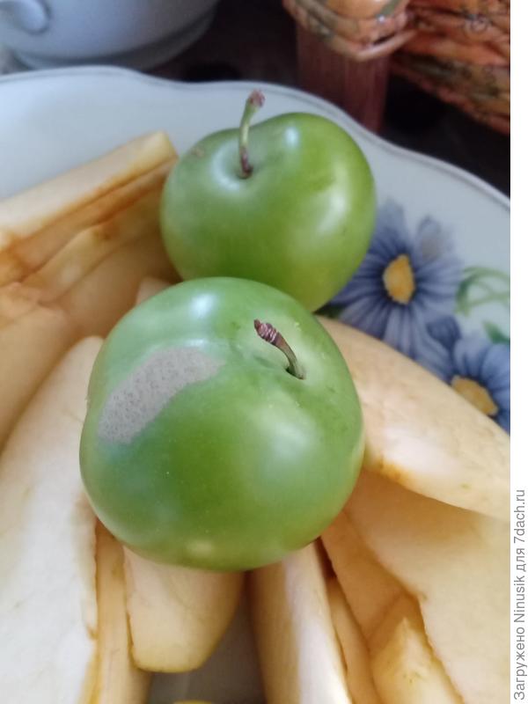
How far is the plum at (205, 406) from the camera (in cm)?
8.4
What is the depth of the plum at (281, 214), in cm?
11.2
